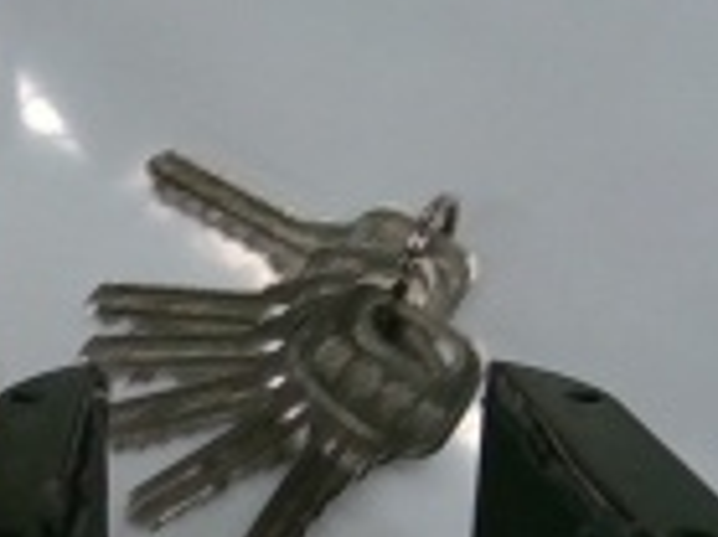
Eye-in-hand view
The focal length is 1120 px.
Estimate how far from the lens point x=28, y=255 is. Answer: Approx. 17.2 cm.
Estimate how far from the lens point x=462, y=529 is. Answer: Approx. 16.3 cm.
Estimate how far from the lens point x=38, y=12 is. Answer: Approx. 18.4 cm.
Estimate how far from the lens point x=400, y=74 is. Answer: Approx. 18.5 cm.
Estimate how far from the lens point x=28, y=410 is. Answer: Approx. 9.3 cm.
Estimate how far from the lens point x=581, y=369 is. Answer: Approx. 17.1 cm.
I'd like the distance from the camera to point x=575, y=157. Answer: Approx. 18.1 cm.
